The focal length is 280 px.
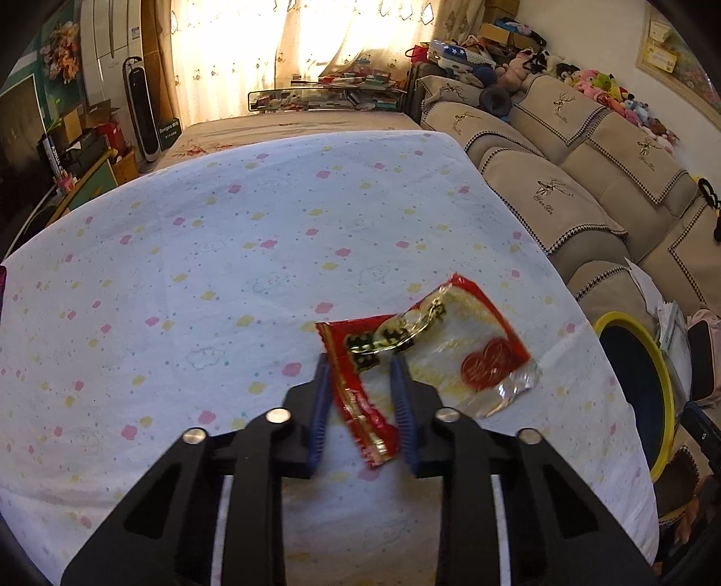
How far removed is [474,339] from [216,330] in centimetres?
12.8

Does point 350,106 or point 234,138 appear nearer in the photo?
point 234,138

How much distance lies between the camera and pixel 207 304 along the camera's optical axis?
132 millimetres

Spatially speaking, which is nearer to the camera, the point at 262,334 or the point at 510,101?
the point at 262,334

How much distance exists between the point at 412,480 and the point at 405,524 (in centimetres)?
2.1

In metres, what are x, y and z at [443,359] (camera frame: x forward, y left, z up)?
(0.125, -0.040, -0.030)

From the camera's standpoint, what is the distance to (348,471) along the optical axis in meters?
0.10

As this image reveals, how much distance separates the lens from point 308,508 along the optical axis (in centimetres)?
8.6

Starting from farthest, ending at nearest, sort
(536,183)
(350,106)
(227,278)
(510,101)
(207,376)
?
(350,106), (510,101), (536,183), (227,278), (207,376)

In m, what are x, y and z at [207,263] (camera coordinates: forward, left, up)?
(0.146, 0.088, 0.020)

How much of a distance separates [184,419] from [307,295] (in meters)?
0.09

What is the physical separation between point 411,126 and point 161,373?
2.05 meters

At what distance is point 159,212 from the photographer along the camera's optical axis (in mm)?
160

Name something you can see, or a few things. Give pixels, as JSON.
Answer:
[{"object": "cluttered glass table", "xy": [324, 94]}, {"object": "bin", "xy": [663, 376]}, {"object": "beige sofa", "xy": [585, 180]}]

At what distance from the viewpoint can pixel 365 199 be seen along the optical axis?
0.19 meters

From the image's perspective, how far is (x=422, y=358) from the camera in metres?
0.12

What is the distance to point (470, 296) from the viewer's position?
5.30 inches

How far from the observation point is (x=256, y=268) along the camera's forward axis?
14.8 cm
